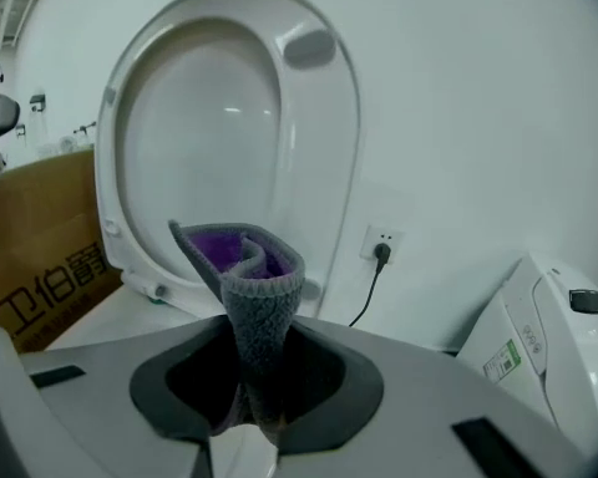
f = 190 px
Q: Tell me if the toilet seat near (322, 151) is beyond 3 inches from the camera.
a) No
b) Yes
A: b
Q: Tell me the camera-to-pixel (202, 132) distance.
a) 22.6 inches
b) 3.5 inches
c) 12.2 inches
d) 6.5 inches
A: d
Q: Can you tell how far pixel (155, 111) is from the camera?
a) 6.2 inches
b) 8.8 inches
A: a
